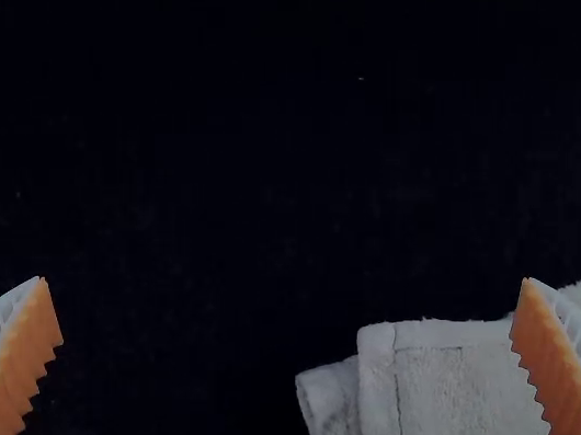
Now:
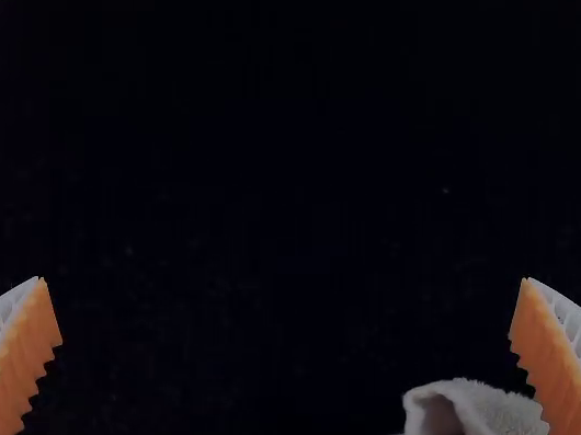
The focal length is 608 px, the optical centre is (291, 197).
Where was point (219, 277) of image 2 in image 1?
[113, 212]
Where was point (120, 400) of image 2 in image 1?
hidden
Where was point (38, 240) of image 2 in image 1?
out of view
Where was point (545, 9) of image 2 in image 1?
out of view
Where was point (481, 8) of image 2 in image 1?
out of view
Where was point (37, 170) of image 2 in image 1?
out of view
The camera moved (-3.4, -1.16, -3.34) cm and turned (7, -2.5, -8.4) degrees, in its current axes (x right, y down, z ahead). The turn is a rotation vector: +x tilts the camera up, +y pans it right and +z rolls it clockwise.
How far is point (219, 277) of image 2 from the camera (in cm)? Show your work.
In image 1: (113, 212)
Lens distortion: too large to triangulate
Depth by eye ≈ 28.6 cm
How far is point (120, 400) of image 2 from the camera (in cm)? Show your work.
In image 1: hidden, so can't triangulate
Depth by eye ≈ 24.5 cm
